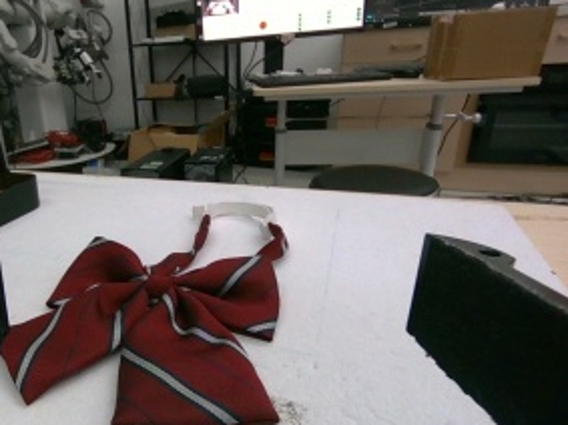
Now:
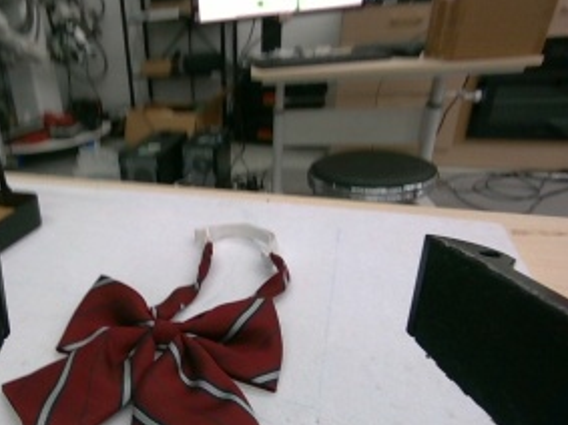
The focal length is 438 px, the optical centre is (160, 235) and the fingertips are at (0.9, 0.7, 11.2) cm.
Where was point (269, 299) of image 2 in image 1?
[267, 260]
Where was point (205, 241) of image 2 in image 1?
[203, 214]
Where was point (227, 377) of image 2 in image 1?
[222, 326]
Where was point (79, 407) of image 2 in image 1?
[65, 351]
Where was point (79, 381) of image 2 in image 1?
[66, 330]
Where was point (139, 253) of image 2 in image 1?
[136, 226]
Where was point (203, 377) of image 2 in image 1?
[197, 325]
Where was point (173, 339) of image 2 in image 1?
[167, 291]
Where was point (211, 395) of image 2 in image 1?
[205, 341]
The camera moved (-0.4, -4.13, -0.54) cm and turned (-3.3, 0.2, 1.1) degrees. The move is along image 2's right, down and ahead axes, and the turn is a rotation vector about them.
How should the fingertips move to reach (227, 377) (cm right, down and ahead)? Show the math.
Match in image 1: (222, 326)
Lens distortion: small
With the camera's turn undone = (222, 326) rotated by (3.3, -0.2, -1.1) degrees = (221, 299)
Disparity in y = 299 - 377 = -78 px
Pixels from centre = 299 - 235 = 64 px
Depth = (focal length * move down - pixels from centre * move ahead) / disparity = (438 * (-4.13) - 64 * (-0.54)) / (-78) = (-1808.94 - (-34.56)) / (-78) = -1774.38 / (-78) = 22.7 cm
Right of the camera = (x - centre x) * depth / focal length = (227 - 160) * 22.7 / 438 = 3.5 cm
Down from the camera = (y - centre y) * depth / focal length = (377 - 235) * 22.7 / 438 = 7.4 cm
Offset = (right, down, depth) - fingertips = (3.5, 7.4, 22.7) - (0.9, 0.7, 11.2) = (2.6, 6.7, 11.5) cm
Would the fingertips close on that exact spot? no
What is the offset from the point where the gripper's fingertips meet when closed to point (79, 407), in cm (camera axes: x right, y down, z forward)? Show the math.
Match in image 1: (65, 351)
Lens distortion: small
With the camera's turn undone = (65, 351) rotated by (3.3, -0.2, -1.1) degrees = (67, 326)
Disparity in y = 326 - 407 = -81 px
Pixels from centre = 326 - 235 = 91 px
Depth = (focal length * move down - pixels from centre * move ahead) / disparity = (438 * (-4.13) - 91 * (-0.54)) / (-81) = (-1808.94 - (-49.14)) / (-81) = -1759.8 / (-81) = 21.7 cm
Right of the camera = (x - centre x) * depth / focal length = (79 - 160) * 21.7 / 438 = -4.0 cm
Down from the camera = (y - centre y) * depth / focal length = (407 - 235) * 21.7 / 438 = 8.5 cm
Offset = (right, down, depth) - fingertips = (-4.0, 8.5, 21.7) - (0.9, 0.7, 11.2) = (-4.9, 7.8, 10.5) cm
Would the fingertips close on that exact spot? no
